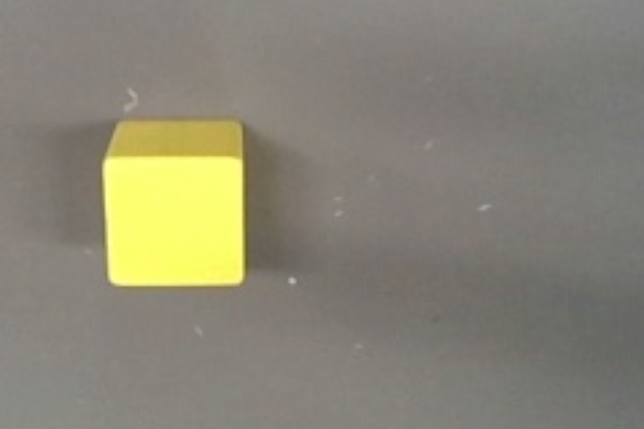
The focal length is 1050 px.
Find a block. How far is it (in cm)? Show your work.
Pixel: (176, 203)
Endpoints: (103, 203), (246, 203)
Size in the image = 246 - 103 = 143 px
Real size ≈ 5.1 cm
Depth = focal length · real size / size in the image = 1050 · 5.1 / 143 = 37.4 cm
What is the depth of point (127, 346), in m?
0.447
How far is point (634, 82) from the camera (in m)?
0.410
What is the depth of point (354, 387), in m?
0.448
